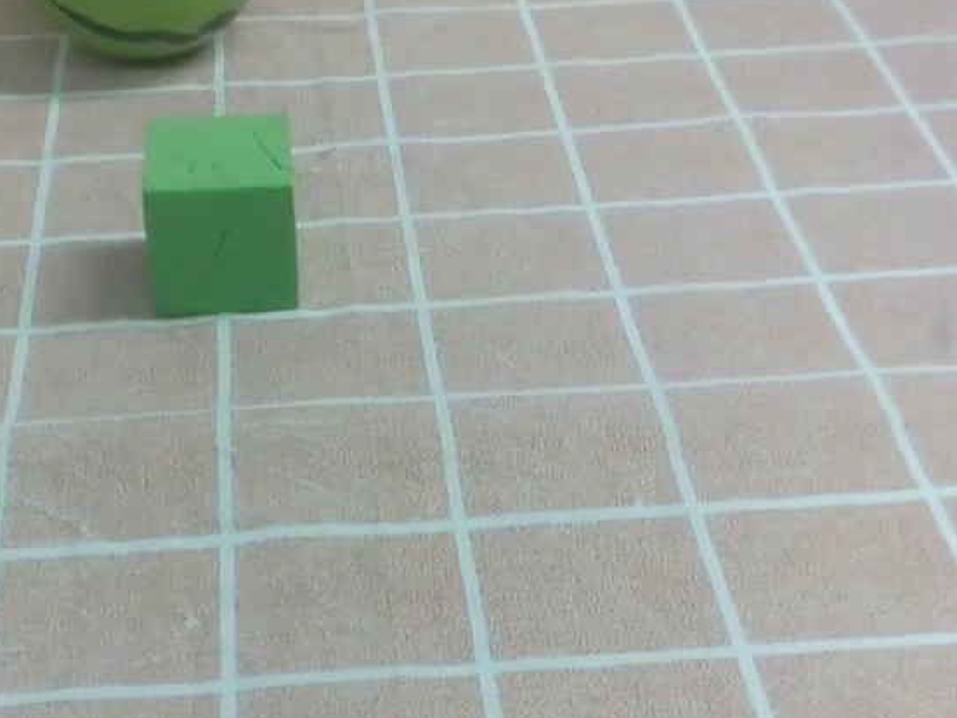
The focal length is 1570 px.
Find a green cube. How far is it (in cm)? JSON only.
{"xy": [214, 158], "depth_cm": 37.3}
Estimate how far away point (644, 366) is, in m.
0.367
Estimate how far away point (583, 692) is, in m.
0.293
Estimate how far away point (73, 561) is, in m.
0.325
